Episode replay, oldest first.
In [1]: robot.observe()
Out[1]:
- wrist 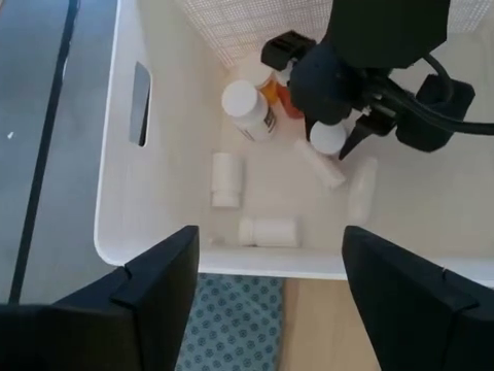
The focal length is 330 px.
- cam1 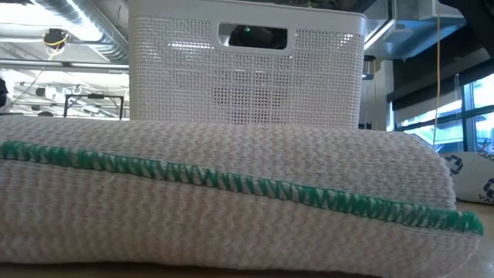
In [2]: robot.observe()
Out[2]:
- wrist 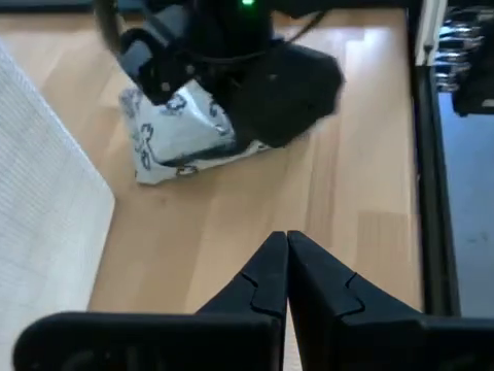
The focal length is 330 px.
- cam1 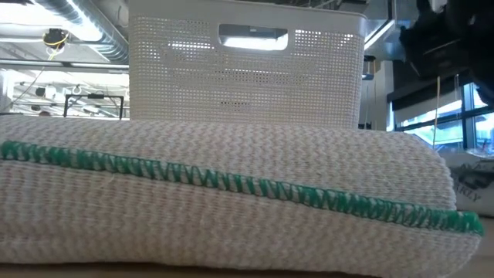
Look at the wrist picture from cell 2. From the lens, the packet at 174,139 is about 32.2 centimeters away.
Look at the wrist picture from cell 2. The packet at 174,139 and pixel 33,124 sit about 12.3 centimeters from each other.
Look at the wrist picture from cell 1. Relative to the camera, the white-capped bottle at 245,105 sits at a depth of 38.0 centimeters.
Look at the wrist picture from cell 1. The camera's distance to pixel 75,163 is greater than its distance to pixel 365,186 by 116.0 centimeters.
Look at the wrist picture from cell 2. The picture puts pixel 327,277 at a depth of 7.2 centimeters.
